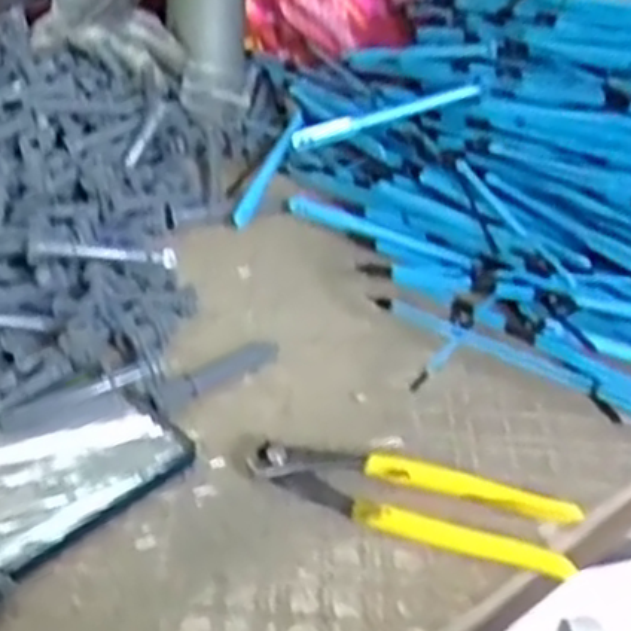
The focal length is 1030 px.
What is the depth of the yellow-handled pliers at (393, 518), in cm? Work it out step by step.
Opposite edges: (246, 464), (566, 556)
Real size parallel to the image plane ~ 17.2 cm
Size in pixels = sqrt((566 - 246)**2 + (556 - 464)**2) = 333 px
Depth = focal length * real size / size in pixels = 1030 * 17.2 / 333 = 53.2 cm
